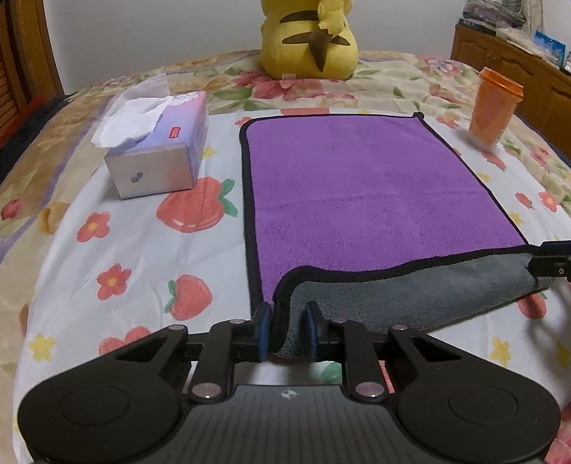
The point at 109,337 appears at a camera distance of 15.7 centimetres.
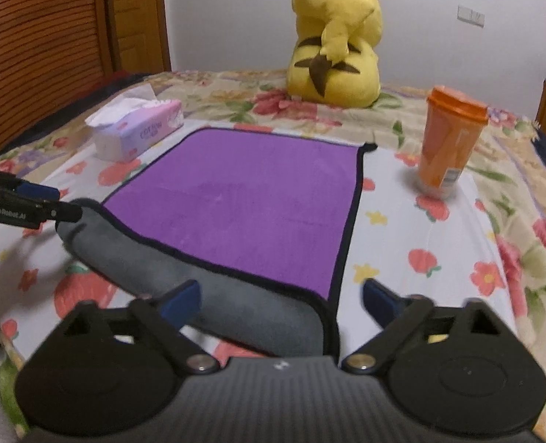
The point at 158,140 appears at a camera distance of 43.0 centimetres.
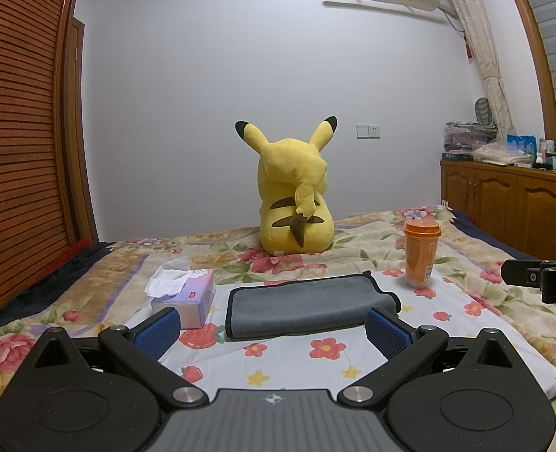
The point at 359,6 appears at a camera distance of 155.7 centimetres.
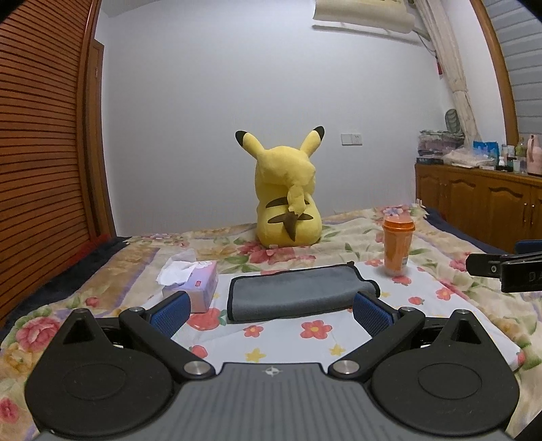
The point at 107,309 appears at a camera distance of 47.9 centimetres.
